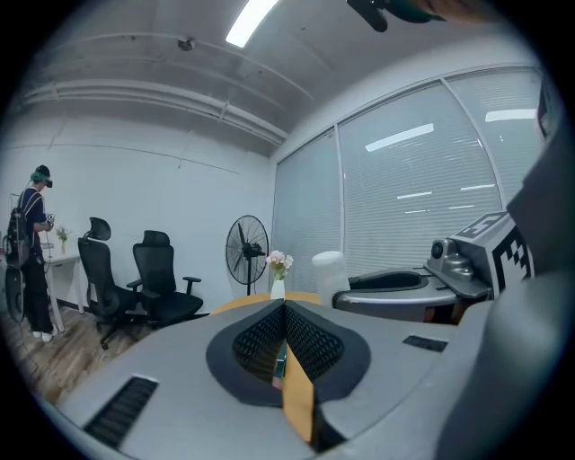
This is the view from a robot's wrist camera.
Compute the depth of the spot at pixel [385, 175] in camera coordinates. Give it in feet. 2.7 ft
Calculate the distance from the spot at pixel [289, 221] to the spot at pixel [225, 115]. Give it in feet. 5.6 ft
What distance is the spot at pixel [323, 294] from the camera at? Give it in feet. 0.4 ft
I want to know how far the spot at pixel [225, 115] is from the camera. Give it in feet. 4.6 ft
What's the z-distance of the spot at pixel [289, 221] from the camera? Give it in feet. 5.4 ft
